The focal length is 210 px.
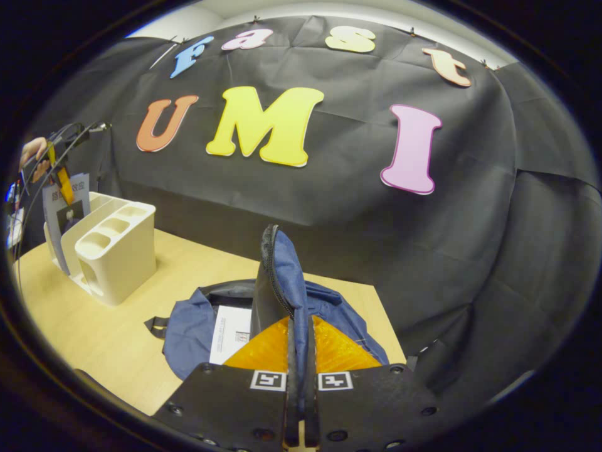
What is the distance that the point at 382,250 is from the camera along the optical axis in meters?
0.61

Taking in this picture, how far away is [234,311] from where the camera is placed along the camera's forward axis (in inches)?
14.40

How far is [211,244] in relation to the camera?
2.339 ft

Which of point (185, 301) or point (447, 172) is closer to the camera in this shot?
point (185, 301)

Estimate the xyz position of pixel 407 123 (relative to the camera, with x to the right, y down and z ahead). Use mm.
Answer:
(319, -362, 496)

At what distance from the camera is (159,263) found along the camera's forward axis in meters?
0.50

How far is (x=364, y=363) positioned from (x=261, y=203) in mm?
602

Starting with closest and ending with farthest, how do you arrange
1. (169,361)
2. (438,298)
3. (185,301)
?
(169,361), (185,301), (438,298)

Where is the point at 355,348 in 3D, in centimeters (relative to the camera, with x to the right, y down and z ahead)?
(3.1, 7.5, 9.1)

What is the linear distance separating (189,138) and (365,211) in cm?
68.8

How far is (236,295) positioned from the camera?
1.349 feet

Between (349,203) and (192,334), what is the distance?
21.12 inches

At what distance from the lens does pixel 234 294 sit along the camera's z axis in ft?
1.35

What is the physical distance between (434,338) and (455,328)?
104 millimetres

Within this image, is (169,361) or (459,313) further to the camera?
(459,313)

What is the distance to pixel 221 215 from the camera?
66.9 centimetres

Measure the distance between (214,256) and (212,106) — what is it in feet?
2.05

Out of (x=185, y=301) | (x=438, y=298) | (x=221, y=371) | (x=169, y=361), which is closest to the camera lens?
(x=221, y=371)

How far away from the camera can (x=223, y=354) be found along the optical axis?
25.2cm

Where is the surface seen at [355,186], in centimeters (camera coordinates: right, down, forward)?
(15.7, -13.0, 57.1)

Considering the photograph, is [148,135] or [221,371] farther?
[148,135]

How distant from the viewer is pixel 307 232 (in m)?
0.63

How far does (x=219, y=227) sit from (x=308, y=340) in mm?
654
